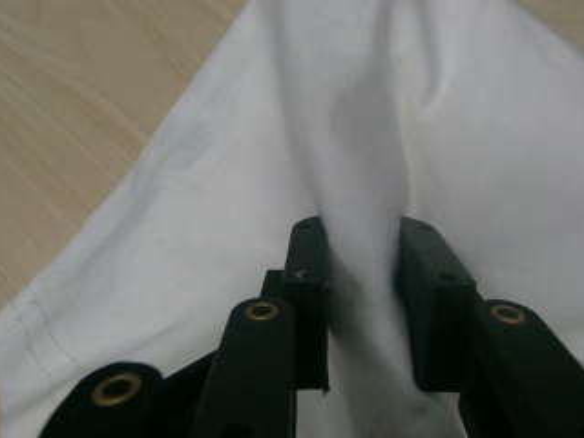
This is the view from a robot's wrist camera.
### Along the viewing direction, how far away is the point at (163, 61)?
17.2 cm

### Give me the depth of the point at (75, 145).
16.4 cm

### More than 40 cm between the camera and the point at (188, 99)?
no

### The point at (384, 28) — depth?
10.1 cm

### camera to the point at (97, 132) distance pls
16.4 cm

### Which of the point at (22, 302) and the point at (125, 329) is the camera farther from?
the point at (22, 302)

